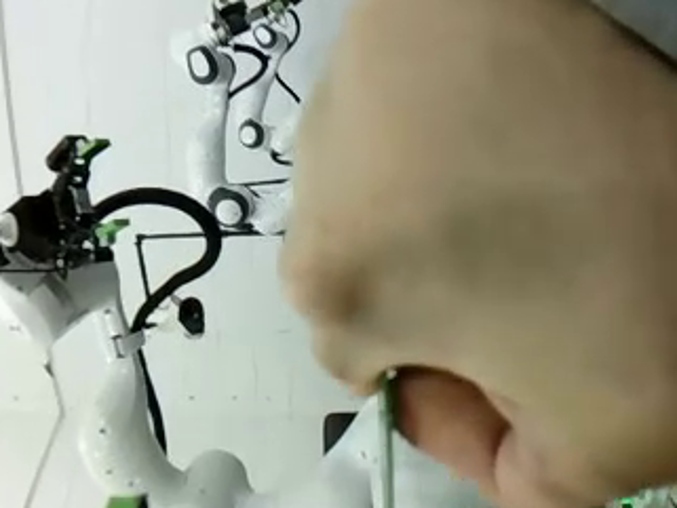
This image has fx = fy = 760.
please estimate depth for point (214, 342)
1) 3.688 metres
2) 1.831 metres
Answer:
1) 3.688 metres
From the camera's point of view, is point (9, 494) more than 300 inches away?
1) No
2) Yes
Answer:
1) No
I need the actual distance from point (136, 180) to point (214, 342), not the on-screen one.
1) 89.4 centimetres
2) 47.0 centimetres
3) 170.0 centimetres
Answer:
1) 89.4 centimetres
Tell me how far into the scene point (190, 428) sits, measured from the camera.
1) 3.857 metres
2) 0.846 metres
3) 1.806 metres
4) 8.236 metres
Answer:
1) 3.857 metres
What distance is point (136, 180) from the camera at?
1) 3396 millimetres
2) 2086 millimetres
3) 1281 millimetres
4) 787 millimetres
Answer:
1) 3396 millimetres
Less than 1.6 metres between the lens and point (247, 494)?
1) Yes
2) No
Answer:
1) Yes
